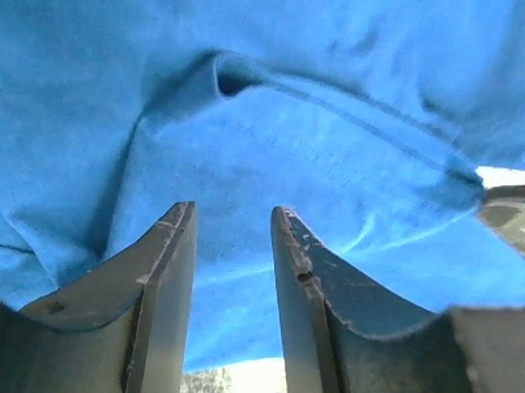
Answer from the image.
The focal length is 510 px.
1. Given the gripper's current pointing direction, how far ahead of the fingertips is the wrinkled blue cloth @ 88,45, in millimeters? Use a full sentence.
Ignoring sideways offset, the wrinkled blue cloth @ 88,45 is ahead of the fingertips along the tool axis by 46 millimeters.
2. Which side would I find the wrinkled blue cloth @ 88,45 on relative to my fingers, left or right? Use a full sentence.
To grasp the wrinkled blue cloth @ 88,45, the jaws have to slide left.
